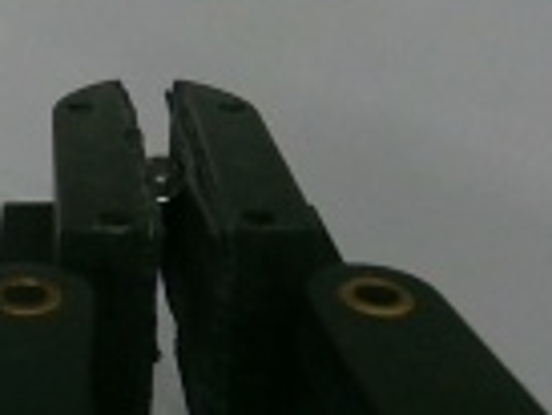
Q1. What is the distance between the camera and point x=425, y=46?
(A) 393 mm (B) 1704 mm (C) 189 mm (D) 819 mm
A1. (C)

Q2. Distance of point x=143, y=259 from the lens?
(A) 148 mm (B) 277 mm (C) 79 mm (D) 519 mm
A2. (C)

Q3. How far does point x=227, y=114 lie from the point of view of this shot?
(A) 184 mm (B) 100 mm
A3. (B)

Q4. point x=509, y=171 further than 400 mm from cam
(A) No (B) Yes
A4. (A)

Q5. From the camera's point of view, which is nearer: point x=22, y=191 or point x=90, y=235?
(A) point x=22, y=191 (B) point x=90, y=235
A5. (B)

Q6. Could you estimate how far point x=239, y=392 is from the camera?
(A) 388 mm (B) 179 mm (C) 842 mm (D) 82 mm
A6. (D)

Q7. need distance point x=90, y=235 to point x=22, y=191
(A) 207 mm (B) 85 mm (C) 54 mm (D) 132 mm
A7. (B)

